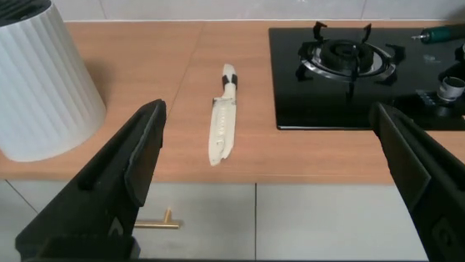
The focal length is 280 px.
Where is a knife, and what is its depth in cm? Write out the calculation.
Pixel: (222, 124)
Edge pixels: (212, 113), (236, 116)
Size in pixels = √((236 - 212)² + (116 - 113)²) = 24 px
True size ≈ 3.9 cm
Depth = focal length × true size / size in pixels = 280 × 3.9 / 24 = 45.5 cm
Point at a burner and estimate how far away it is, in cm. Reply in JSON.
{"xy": [347, 57], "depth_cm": 58.6}
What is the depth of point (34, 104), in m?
0.363
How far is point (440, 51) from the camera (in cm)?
63.3
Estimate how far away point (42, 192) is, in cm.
44.7
